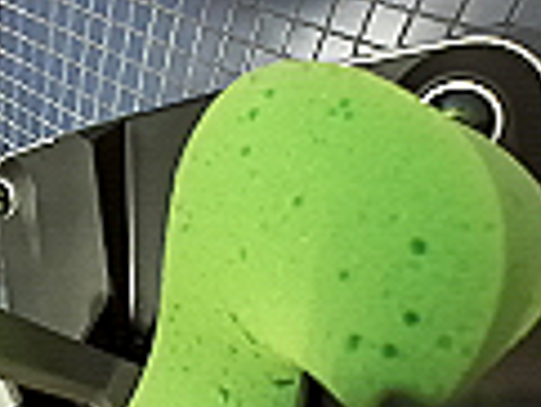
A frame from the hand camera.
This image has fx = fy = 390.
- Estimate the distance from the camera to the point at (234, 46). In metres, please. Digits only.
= 0.643
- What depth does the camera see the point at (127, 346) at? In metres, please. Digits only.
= 0.447
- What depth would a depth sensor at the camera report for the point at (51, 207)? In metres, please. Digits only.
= 0.488
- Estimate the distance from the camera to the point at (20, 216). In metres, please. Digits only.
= 0.511
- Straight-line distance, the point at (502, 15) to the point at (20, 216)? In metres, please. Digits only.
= 0.653
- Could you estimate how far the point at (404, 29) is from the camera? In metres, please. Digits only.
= 0.515
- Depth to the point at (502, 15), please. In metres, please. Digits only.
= 0.464
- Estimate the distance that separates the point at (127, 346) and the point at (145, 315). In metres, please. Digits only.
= 0.040
